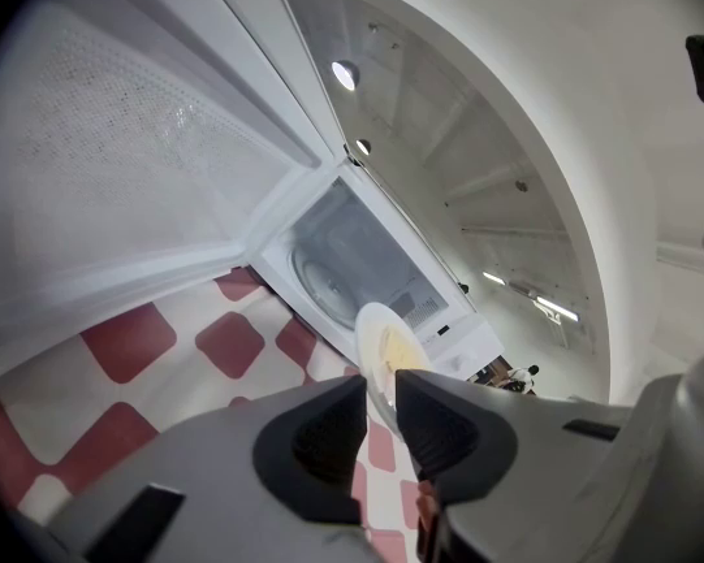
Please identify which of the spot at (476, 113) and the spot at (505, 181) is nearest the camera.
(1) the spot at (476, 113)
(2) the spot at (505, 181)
(1) the spot at (476, 113)
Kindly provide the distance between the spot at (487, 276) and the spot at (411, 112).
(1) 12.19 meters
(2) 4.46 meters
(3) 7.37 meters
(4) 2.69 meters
(2) 4.46 meters
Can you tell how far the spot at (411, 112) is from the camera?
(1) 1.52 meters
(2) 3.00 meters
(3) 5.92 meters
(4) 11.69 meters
(2) 3.00 meters
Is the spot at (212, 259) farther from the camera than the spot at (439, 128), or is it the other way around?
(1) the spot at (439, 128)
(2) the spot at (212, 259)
(1) the spot at (439, 128)
